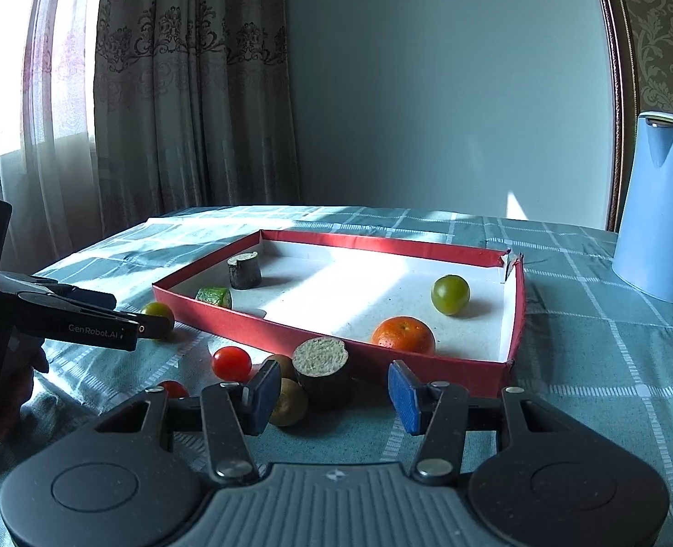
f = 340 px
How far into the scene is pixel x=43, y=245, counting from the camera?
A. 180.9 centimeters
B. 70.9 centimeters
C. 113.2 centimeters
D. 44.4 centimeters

B.

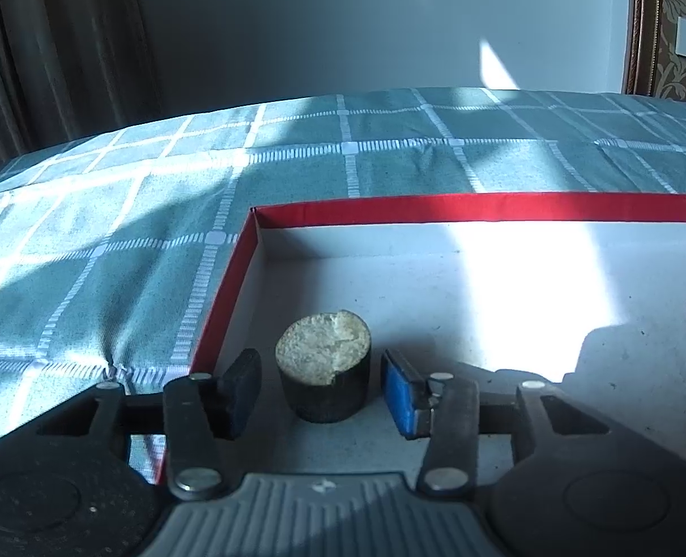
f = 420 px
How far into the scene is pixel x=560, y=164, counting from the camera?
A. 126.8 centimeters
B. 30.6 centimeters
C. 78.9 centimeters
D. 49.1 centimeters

B.

